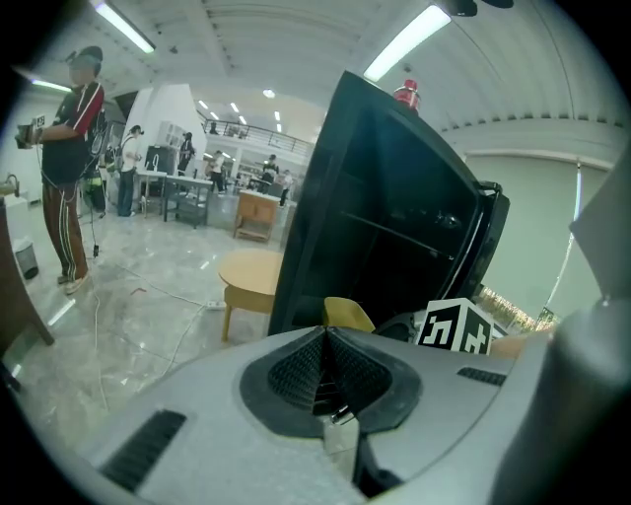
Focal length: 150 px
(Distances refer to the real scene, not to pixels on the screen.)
Operator: Could you work out the distance between the spot at pixel [194, 239] and the spot at pixel [194, 355]? Round it.
Robot: ~163 cm
Operator: Of the two, the spot at pixel [302, 226] and the spot at pixel [393, 336], which is closest to the camera?
Robot: The spot at pixel [302, 226]
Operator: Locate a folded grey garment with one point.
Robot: I don't see any folded grey garment in this image.
Operator: Check whether the camera can see a round wooden table. Return a boolean.
Robot: True
